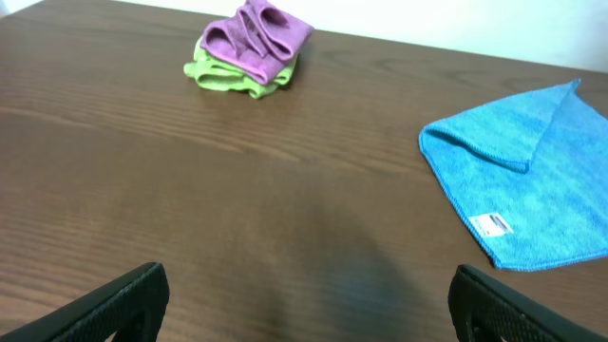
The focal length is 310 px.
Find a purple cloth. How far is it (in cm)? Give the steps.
Pixel: (256, 39)
Edges: (224, 19), (291, 58)
Span in the image = √((291 - 224)² + (58 - 19)²) = 78 px
True span ≈ 8.7 cm
Depth = focal length · true span / span in the image = 310 · 8.7 / 78 = 34.6 cm
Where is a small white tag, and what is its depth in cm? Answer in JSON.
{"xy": [490, 224], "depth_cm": 28.2}
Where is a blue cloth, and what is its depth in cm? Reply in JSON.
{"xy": [516, 152], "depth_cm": 33.9}
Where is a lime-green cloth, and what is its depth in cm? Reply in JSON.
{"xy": [218, 76], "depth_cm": 37.7}
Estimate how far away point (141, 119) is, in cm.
34.4
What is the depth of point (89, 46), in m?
0.45
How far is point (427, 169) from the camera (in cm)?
32.9
